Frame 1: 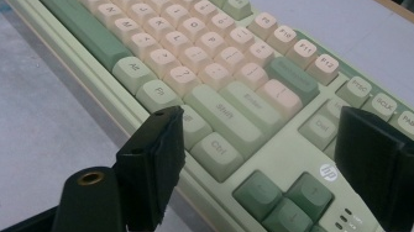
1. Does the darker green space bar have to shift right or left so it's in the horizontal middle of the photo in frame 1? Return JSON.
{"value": "right"}
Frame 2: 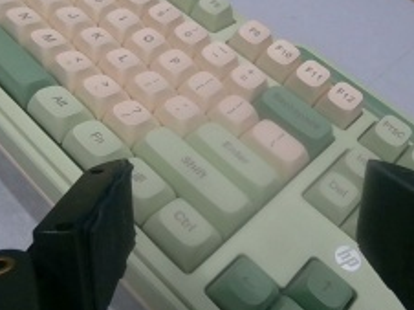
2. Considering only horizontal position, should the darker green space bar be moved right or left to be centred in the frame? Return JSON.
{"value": "right"}
